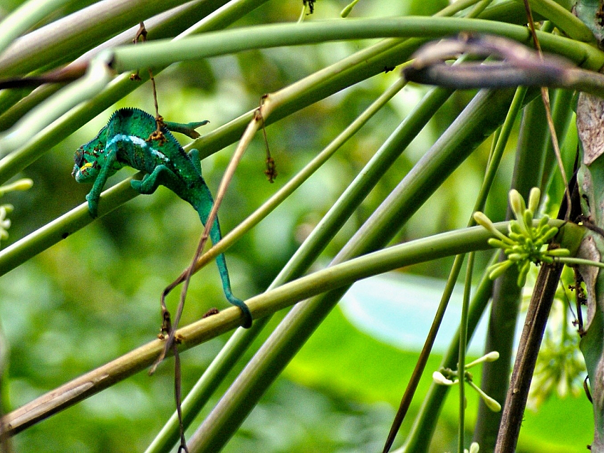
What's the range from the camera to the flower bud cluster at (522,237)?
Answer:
Roughly 1.063 meters from the viewpoint.
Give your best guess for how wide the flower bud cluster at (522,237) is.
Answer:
The flower bud cluster at (522,237): about 0.100 meters.
